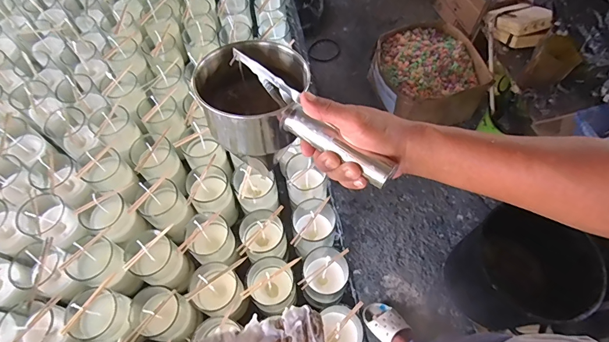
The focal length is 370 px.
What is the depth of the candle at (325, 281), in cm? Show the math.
Opposite edges: (322, 246), (322, 308)
Real span ≈ 9.6 cm
Span in pixels = 308 - 246 = 62 px
Depth = focal length * real span / span in pixels = 370 * 9.6 / 62 = 57.3 cm
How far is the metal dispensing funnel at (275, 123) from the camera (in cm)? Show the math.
Opposite edges: (248, 41), (379, 188)
Real span ≈ 22.1 cm
Span in pixels = sqrt((379 - 248)^2 + (188 - 41)^2) = 197 px
Depth = focal length * real span / span in pixels = 370 * 22.1 / 197 = 41.5 cm
